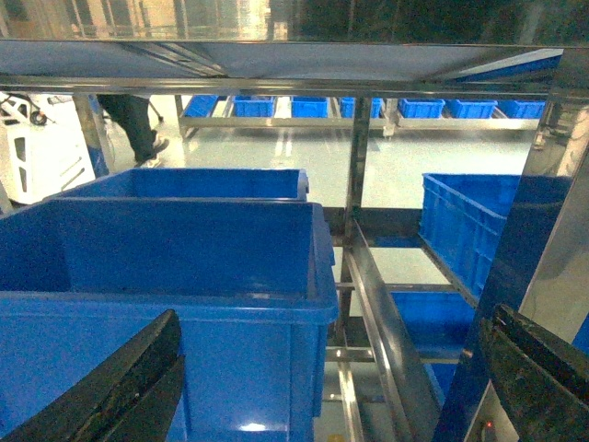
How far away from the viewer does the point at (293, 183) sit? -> 94 cm
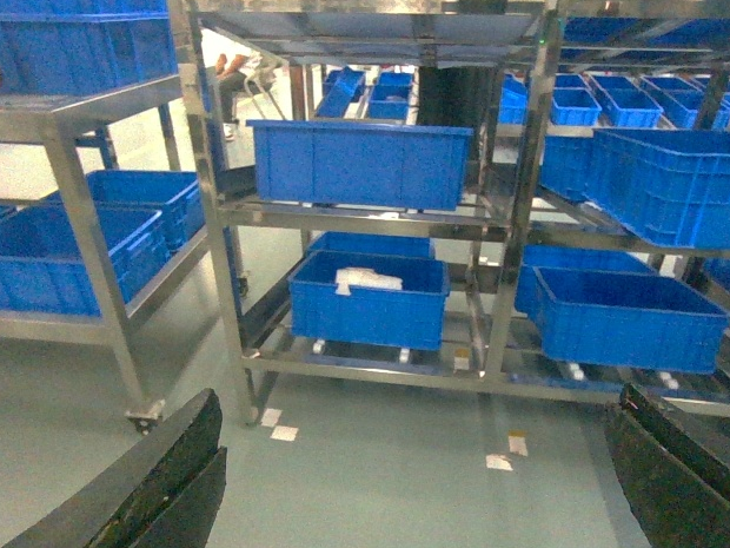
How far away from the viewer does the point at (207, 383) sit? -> 157 cm
